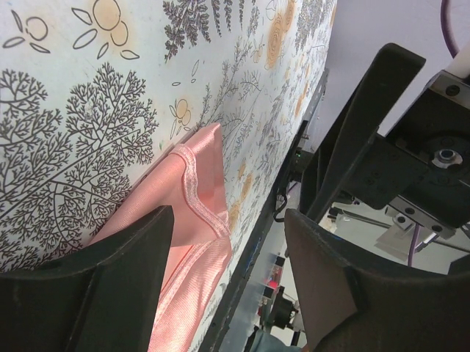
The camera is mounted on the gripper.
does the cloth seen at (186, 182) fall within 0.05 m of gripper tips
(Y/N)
Y.

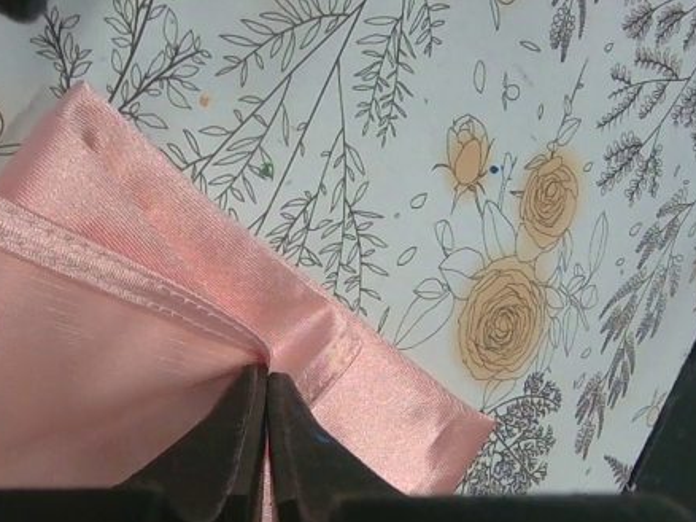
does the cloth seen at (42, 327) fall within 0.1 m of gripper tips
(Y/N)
Y.

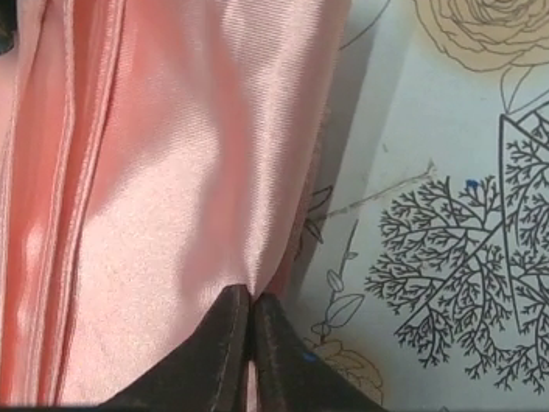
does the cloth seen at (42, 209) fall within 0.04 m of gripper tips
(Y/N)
N.

